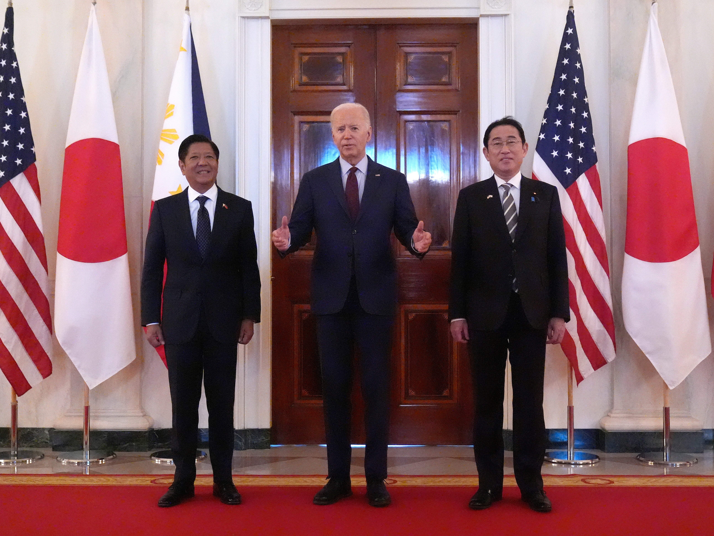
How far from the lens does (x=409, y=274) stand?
185 inches

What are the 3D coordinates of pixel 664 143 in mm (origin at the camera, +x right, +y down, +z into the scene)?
(1917, -775, 4187)

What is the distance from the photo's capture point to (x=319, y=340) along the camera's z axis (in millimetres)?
3129

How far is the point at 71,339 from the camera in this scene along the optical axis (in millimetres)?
4156

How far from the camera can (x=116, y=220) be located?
4.28 metres

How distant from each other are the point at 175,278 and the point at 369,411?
3.51ft

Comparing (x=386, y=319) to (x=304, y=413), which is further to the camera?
(x=304, y=413)

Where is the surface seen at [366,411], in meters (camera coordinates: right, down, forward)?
(0.04, 0.65, 3.06)

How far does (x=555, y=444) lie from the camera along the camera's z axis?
4493mm

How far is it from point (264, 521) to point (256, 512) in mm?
151

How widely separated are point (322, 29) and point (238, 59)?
25.8 inches

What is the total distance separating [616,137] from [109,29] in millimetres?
3490

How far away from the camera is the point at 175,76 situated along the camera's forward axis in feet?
14.3

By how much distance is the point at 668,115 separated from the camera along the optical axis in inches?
166

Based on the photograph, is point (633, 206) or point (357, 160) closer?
point (357, 160)

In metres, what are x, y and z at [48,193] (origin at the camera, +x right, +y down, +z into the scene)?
(-2.12, -0.51, 4.63)

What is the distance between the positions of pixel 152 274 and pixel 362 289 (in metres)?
0.98

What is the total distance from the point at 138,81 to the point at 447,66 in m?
2.14

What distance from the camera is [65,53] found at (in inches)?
183

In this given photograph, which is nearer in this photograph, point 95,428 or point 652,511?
point 652,511

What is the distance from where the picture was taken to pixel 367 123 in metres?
3.14
